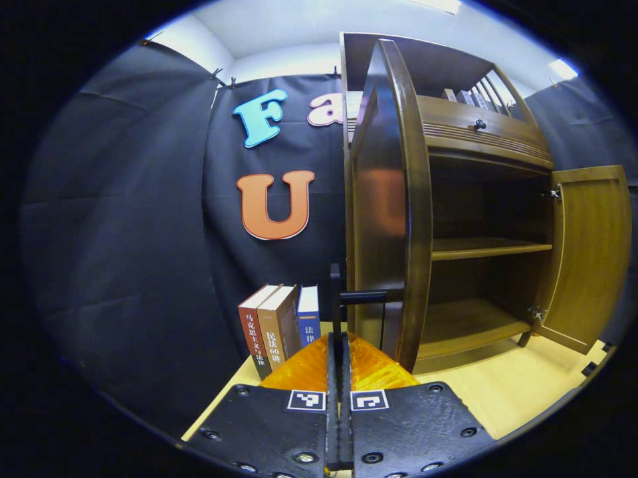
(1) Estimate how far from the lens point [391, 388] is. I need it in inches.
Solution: 2.6 in
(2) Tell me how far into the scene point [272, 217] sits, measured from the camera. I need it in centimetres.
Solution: 79.4 cm
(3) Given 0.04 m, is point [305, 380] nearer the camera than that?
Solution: no
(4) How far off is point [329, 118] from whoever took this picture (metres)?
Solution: 0.753 m
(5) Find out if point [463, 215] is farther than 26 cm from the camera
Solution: yes
